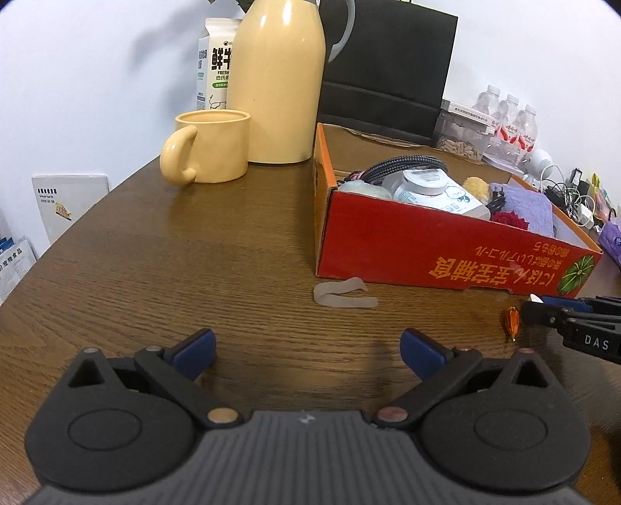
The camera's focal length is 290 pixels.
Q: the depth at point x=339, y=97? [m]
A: 0.47 m
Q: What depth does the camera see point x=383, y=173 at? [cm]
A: 24 cm
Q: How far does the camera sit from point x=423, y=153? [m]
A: 0.37 m
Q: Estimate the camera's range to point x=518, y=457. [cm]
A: 4 cm
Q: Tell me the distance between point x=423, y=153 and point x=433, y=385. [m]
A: 0.38 m
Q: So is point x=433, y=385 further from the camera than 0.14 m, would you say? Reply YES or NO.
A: NO
